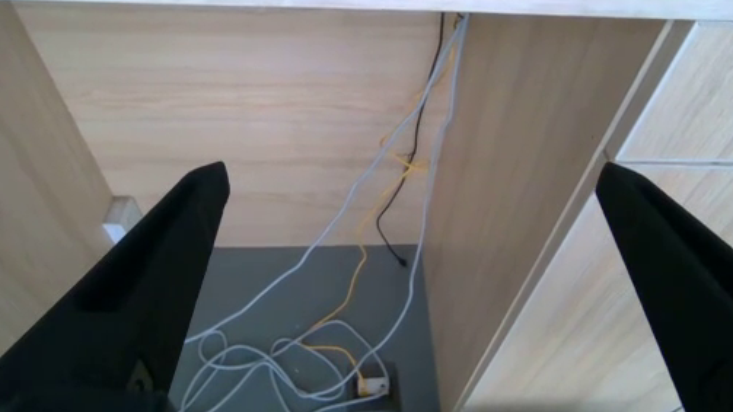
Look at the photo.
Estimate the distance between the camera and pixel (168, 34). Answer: 86.2 centimetres.
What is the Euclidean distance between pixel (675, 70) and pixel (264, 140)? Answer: 84.4 centimetres.
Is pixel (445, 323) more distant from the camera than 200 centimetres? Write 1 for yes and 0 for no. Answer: 0
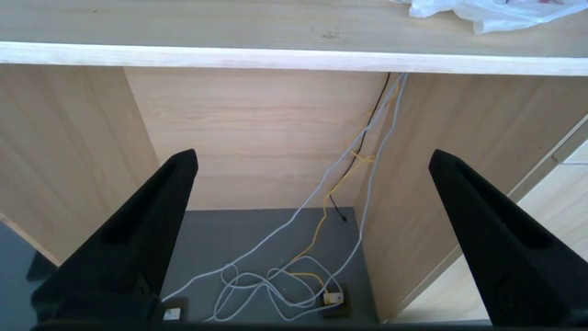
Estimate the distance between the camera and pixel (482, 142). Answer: 56.7 centimetres.
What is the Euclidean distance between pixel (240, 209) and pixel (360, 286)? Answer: 56.4 centimetres.
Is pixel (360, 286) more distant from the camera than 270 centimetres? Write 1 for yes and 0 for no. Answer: 0
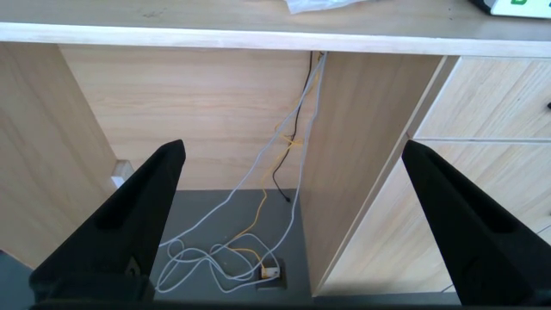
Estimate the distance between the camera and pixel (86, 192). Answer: 92.7 centimetres.
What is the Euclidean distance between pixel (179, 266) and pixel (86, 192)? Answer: 42.8 centimetres.
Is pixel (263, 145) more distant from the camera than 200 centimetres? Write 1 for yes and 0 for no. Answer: 0
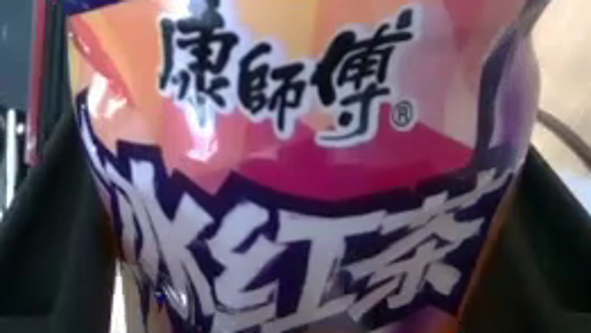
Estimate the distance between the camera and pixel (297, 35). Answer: 6.6 centimetres.
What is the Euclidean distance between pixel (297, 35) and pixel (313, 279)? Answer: 2.8 centimetres.
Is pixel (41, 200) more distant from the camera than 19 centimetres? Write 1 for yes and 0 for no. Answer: 0
